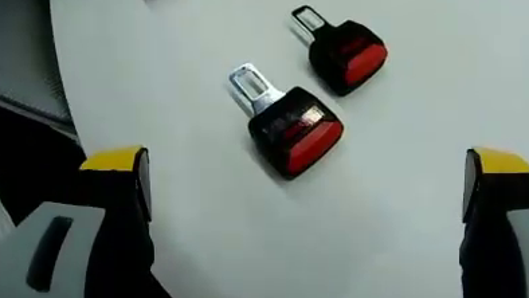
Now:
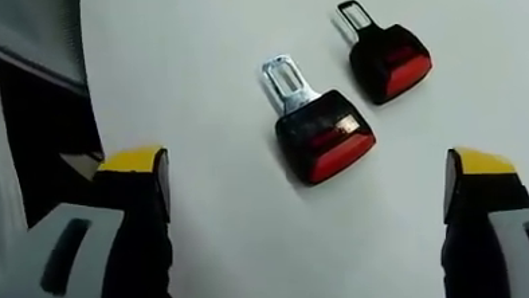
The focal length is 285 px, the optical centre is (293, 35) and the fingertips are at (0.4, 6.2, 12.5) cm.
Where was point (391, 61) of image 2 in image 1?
[346, 52]
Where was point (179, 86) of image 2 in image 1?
[154, 105]
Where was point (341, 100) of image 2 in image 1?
[305, 94]
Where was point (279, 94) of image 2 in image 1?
[248, 99]
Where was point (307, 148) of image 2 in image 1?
[280, 143]
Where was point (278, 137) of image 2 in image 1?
[253, 137]
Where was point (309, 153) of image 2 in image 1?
[282, 147]
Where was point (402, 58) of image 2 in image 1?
[356, 48]
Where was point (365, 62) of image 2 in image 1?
[323, 58]
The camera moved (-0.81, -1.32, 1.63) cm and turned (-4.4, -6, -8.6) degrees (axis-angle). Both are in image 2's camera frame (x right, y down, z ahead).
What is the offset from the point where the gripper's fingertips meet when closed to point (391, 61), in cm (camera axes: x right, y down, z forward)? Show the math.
Match in image 1: (346, 52)
Lens distortion: small
With the camera's turn undone = (346, 52) rotated by (4.4, 6, 8.6) degrees = (376, 40)
Parallax in y = 40 - 61 = -21 px
Pixels from centre = 40 - 35 = 5 px
Depth = (focal length × move down - pixels from centre × move ahead) / parallax = (285 × (-1.32) - 5 × 1.63) / (-21) = (-376.2 - 8.15) / (-21) = -384.35 / (-21) = 18.3 cm
Right of the camera ≈ 6.6 cm
Down from the camera ≈ 1.7 cm
Offset = (right, down, depth) - fingertips = (6.6, 1.7, 18.3) - (0.4, 6.2, 12.5) = (6.2, -4.5, 5.8) cm
Between the fingers? no
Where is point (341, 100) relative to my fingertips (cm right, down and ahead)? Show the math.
Match in image 1: (305, 94)
Lens distortion: small
With the camera's turn undone = (305, 94) rotated by (4.4, 6, 8.6) degrees = (327, 75)
Parallax in y = 75 - 100 = -25 px
Pixels from centre = 75 - 35 = 40 px
Depth = (focal length × move down - pixels from centre × move ahead) / parallax = (285 × (-1.32) - 40 × 1.63) / (-25) = (-376.2 - 65.2) / (-25) = -441.4 / (-25) = 17.7 cm
Right of the camera ≈ 3.1 cm
Down from the camera ≈ 4.1 cm
Offset = (right, down, depth) - fingertips = (3.1, 4.1, 17.7) - (0.4, 6.2, 12.5) = (2.7, -2.1, 5.2) cm
Between the fingers? no
